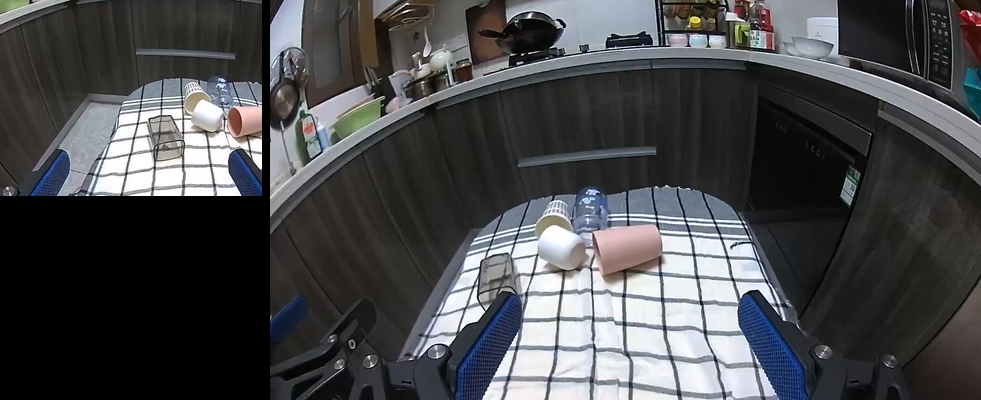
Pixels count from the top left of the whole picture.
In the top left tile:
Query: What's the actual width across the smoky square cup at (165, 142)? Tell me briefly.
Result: Close to 2.6 in.
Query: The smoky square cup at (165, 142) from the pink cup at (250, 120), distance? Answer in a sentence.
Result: It comes to 8.0 in.
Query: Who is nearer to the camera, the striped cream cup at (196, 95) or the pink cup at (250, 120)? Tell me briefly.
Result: The pink cup, it seems.
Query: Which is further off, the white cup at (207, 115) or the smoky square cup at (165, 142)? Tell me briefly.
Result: Farther: the white cup
